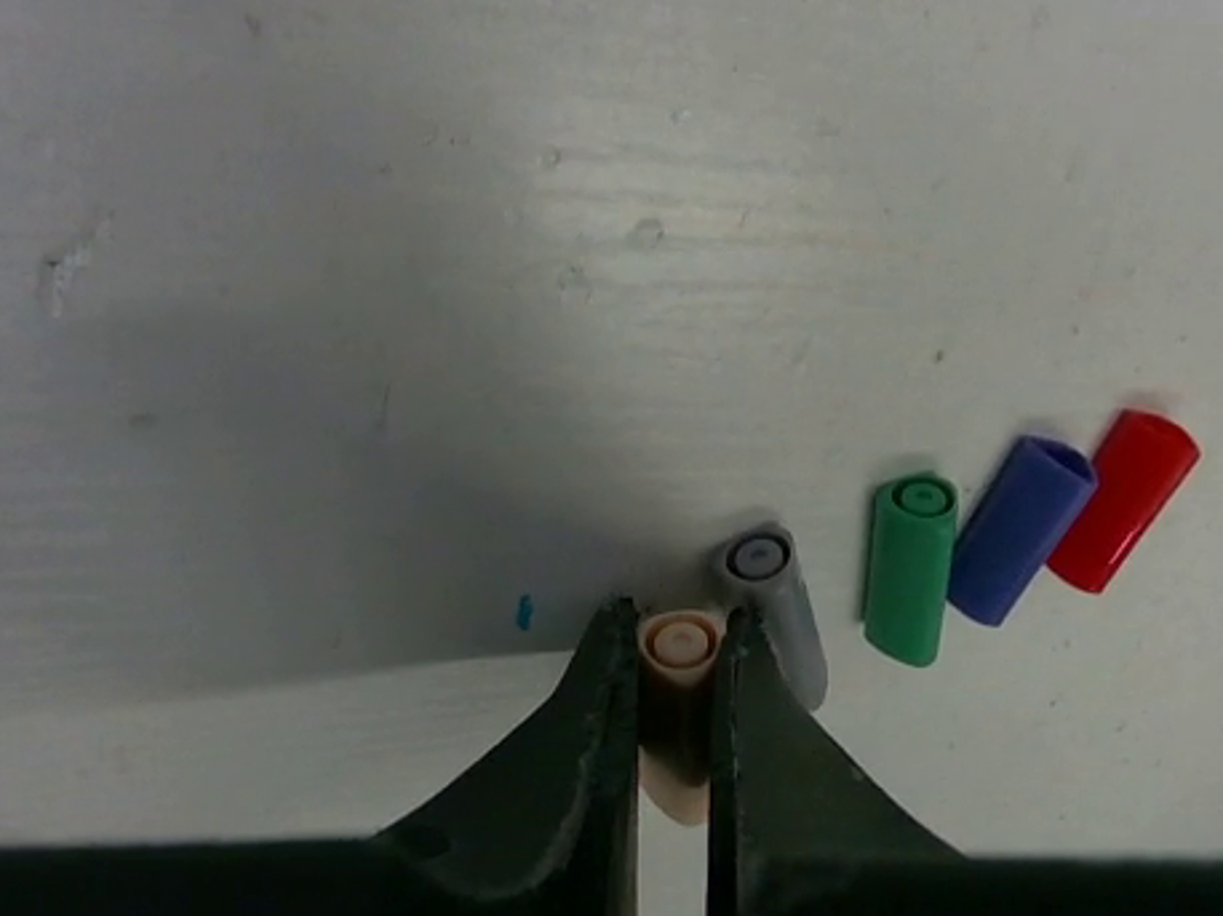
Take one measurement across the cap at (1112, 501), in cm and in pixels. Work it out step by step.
Actual span ≈ 3.1 cm
Endpoints: (1058, 575), (1172, 420)
Span in the image = √((1172 - 1058)² + (575 - 420)²) = 192 px
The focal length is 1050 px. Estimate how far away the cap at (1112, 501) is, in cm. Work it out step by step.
Depth = focal length · actual span / span in the image = 1050 · 3.1 / 192 = 17.0 cm
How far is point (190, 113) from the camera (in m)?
0.092
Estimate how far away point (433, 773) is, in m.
0.153
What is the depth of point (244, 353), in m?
0.106
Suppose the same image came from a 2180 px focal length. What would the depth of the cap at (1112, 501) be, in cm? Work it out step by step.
Depth = focal length · actual span / span in the image = 2180 · 3.1 / 192 = 35.2 cm
